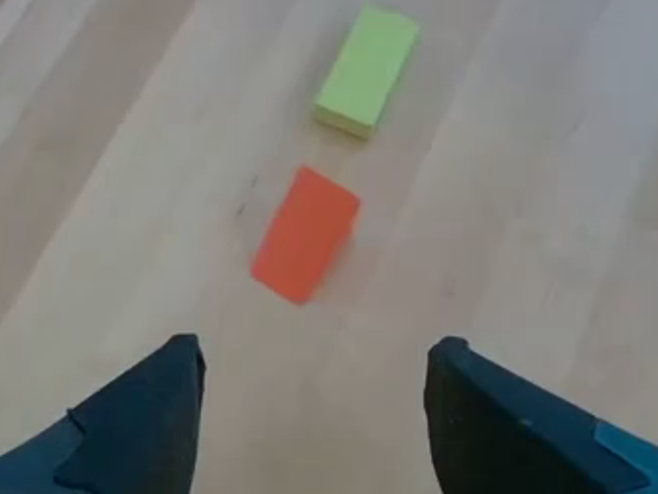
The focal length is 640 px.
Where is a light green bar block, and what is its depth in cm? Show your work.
Pixel: (381, 42)
Opposite edges: (340, 57), (395, 84)
Size in the image = √((395 - 340)² + (84 - 57)²) = 61 px
Physical size ≈ 3.0 cm
Distance = focal length · physical size / size in the image = 640 · 3.0 / 61 = 31.5 cm
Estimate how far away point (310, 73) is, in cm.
32.3
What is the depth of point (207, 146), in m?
0.313
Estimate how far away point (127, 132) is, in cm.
31.7
